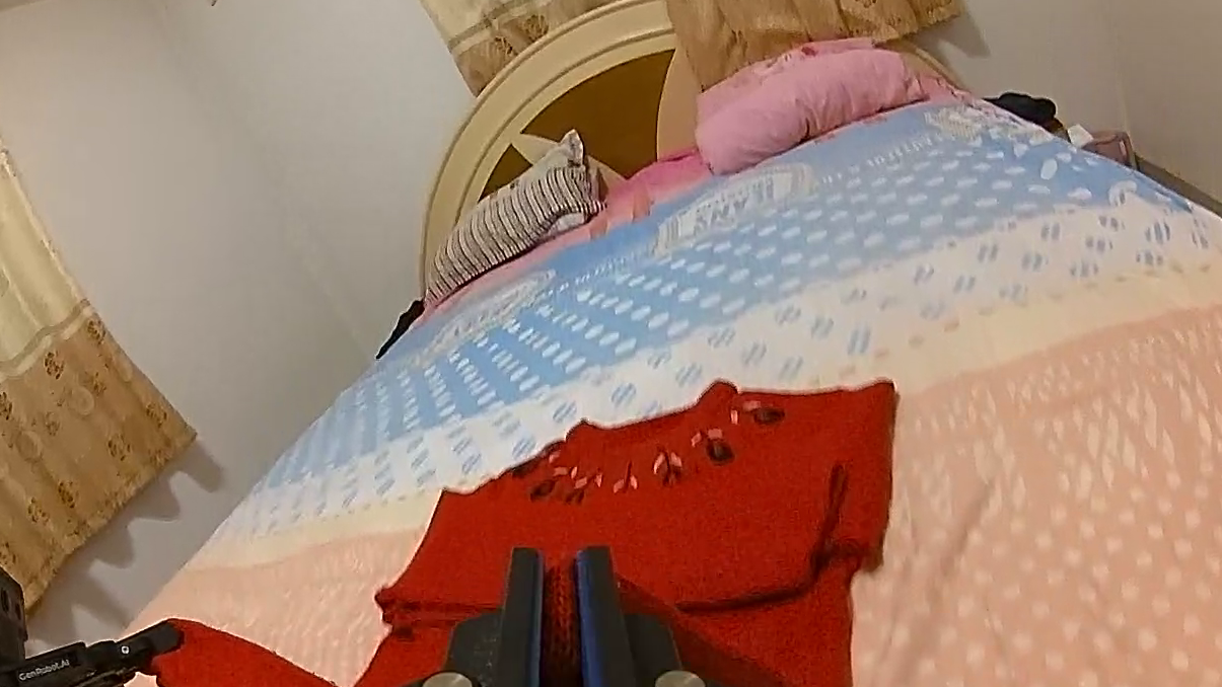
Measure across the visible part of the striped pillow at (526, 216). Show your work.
Physical span ≈ 65.0 cm
Edge pixels: (426, 295), (591, 166)
Span in the image = √((591 - 426)² + (295 - 166)²) = 209 px
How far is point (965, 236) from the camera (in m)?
0.517
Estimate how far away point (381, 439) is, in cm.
98.6
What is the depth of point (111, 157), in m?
1.826
